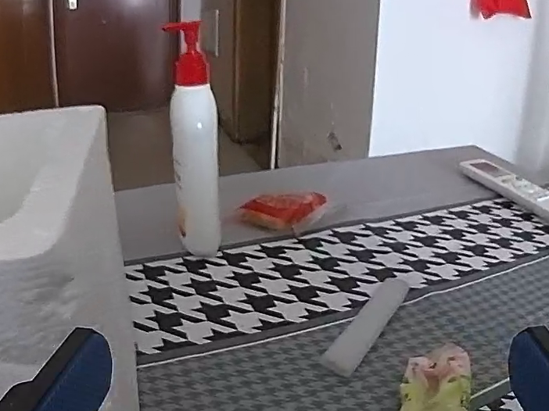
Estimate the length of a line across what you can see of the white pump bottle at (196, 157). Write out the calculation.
True size: about 19.6 cm
Opposite edges: (188, 21), (202, 254)
Apparent size = sqrt((202 - 188)^2 + (254 - 21)^2) = 233 px
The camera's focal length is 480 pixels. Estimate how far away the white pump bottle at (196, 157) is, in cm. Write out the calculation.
Distance from the camera = focal length * true size / apparent size = 480 * 19.6 / 233 = 40.4 cm
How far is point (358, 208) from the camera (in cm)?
51.7
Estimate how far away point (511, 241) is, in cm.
45.8
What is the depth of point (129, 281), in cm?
37.2
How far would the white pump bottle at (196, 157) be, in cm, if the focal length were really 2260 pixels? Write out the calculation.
Distance from the camera = focal length * true size / apparent size = 2260 * 19.6 / 233 = 190.1 cm
